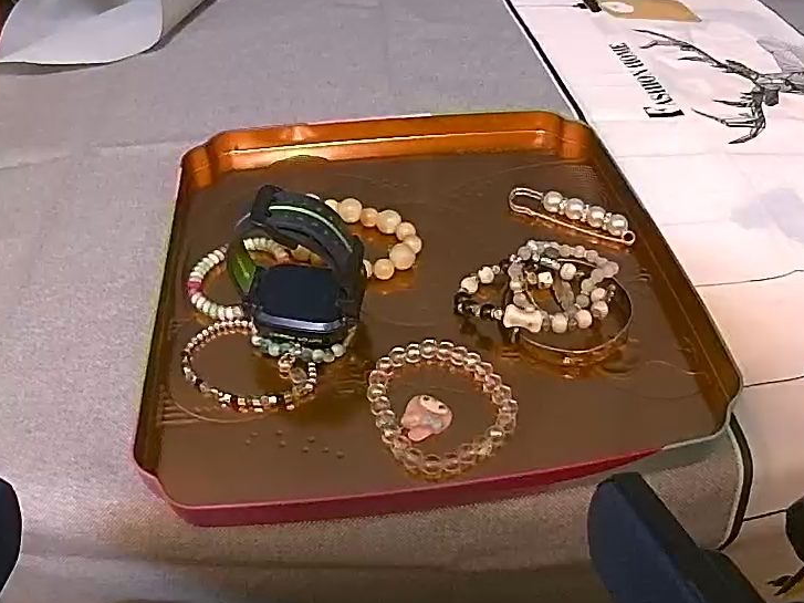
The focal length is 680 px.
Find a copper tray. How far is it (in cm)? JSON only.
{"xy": [223, 468], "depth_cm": 26.5}
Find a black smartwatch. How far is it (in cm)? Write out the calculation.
Location: (303, 303)
Endpoints: (282, 340), (309, 196)
Size in the image = sqrt((309 - 282)^2 + (340 - 196)^2) = 147 px
True size ≈ 6.3 cm
Depth = focal length * true size / size in the image = 680 * 6.3 / 147 = 29.1 cm
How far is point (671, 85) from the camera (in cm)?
45.3
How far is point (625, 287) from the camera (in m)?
0.310
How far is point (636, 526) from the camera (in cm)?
9.0
